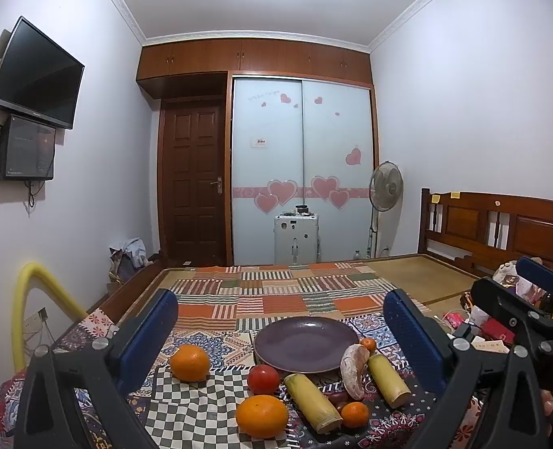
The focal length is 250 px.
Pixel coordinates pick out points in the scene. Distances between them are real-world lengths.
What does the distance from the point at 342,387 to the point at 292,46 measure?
2783 mm

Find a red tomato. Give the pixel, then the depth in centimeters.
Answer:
[263,379], 30.2 centimeters

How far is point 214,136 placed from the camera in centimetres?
274.2

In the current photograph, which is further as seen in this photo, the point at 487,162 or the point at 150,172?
the point at 150,172

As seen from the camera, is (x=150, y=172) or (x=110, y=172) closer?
(x=110, y=172)

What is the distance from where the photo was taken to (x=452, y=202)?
1364mm

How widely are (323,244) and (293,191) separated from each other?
0.599m

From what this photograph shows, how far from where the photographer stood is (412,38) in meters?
1.450

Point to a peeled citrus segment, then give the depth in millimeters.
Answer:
(352, 369), 302 millimeters

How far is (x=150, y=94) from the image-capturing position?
2373 mm

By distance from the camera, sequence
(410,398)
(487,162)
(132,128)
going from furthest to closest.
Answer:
(132,128)
(487,162)
(410,398)

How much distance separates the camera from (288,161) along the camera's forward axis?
90.98 inches

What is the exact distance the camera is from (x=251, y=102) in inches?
86.74

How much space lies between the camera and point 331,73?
221.2 cm

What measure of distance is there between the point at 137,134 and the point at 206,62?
1.047 metres

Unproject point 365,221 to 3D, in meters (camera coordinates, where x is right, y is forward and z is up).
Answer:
(0.921, 2.455, 0.028)

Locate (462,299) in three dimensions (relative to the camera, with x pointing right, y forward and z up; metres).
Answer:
(0.840, 0.854, -0.347)

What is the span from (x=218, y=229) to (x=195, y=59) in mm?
1934

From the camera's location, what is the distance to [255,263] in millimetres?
2388
